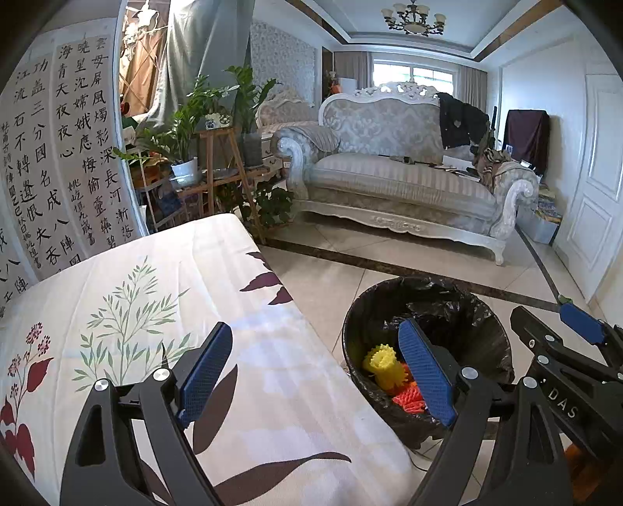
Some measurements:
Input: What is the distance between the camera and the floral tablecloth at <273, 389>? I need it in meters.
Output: about 0.179 m
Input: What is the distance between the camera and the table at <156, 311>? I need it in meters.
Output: about 0.245 m
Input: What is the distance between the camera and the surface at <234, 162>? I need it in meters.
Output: about 1.232 m
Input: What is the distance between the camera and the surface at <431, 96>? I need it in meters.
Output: about 1.554 m
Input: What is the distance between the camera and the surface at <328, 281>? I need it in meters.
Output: about 1.256 m
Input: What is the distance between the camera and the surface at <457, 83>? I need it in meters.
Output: about 3.464 m
